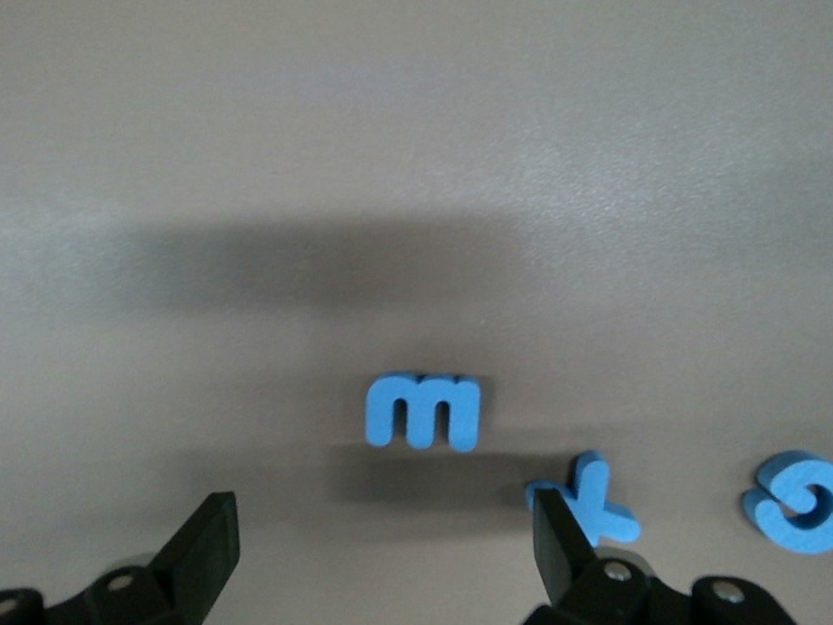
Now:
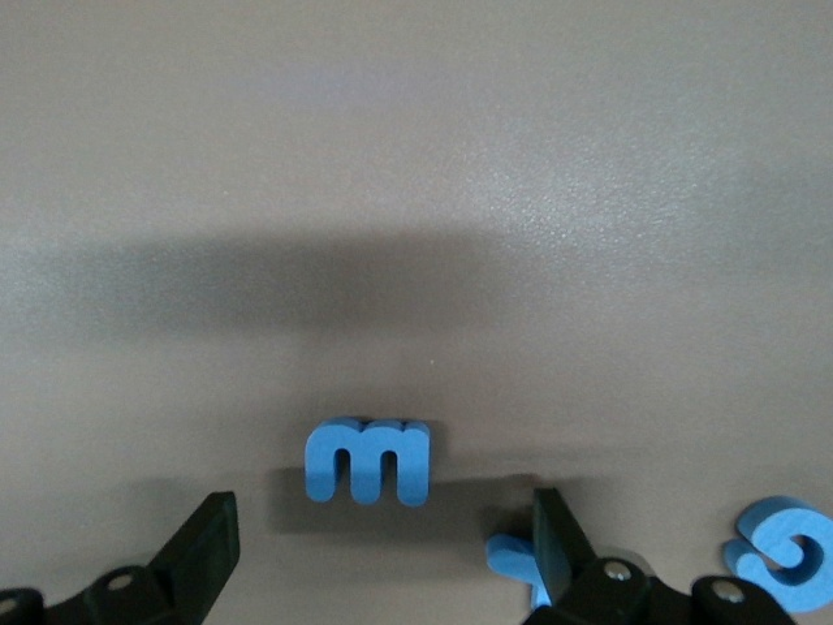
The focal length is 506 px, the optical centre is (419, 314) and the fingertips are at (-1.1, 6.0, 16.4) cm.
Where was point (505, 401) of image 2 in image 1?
[549, 359]
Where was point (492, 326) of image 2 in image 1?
[539, 290]
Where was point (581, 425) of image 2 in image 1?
[616, 383]
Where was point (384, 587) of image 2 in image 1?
[430, 535]
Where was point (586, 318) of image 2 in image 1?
[624, 284]
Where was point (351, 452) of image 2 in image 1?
[408, 402]
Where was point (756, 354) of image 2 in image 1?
[781, 320]
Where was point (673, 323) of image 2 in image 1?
[705, 290]
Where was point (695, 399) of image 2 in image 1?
[723, 360]
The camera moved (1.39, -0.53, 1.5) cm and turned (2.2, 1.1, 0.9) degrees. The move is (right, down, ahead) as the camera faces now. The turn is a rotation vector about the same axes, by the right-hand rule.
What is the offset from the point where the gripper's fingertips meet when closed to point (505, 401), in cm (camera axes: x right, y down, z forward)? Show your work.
In image 1: (549, 359)
Lens distortion: small
Without the rotation = (549, 359) rotated by (-2.2, -1.1, -0.9) degrees = (540, 376)
Shift in x = 540 - 505 = 35 px
Pixels from centre = 540 - 419 = 121 px
Depth = (focal length * move right - pixels from centre * move ahead) / shift = (506 * 1.39 - 121 * 1.5) / 35 = (703.34 - 181.5) / 35 = 521.84 / 35 = 14.9 cm
Right of the camera = (x - centre x) * depth / focal length = (505 - 419) * 14.9 / 506 = 2.5 cm
Down from the camera = (y - centre y) * depth / focal length = (401 - 314) * 14.9 / 506 = 2.6 cm
Offset = (right, down, depth) - fingertips = (2.5, 2.6, 14.9) - (-1.1, 6.0, 16.4) = (3.6, -3.4, -1.5) cm
Would closing now pinch that exact spot? no
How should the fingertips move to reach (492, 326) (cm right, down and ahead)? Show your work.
In image 1: (539, 290)
Lens distortion: small
Without the rotation = (539, 290) rotated by (-2.2, -1.1, -0.9) degrees = (528, 308)
Shift in x = 528 - 492 = 36 px
Pixels from centre = 528 - 419 = 109 px
Depth = (focal length * move right - pixels from centre * move ahead) / shift = (506 * 1.39 - 109 * 1.5) / 36 = (703.34 - 163.5) / 36 = 539.84 / 36 = 15.0 cm
Right of the camera = (x - centre x) * depth / focal length = (492 - 419) * 15.0 / 506 = 2.2 cm
Down from the camera = (y - centre y) * depth / focal length = (326 - 314) * 15.0 / 506 = 0.4 cm
Offset = (right, down, depth) - fingertips = (2.2, 0.4, 15.0) - (-1.1, 6.0, 16.4) = (3.3, -5.6, -1.4) cm
Would closing now pinch that exact spot? no
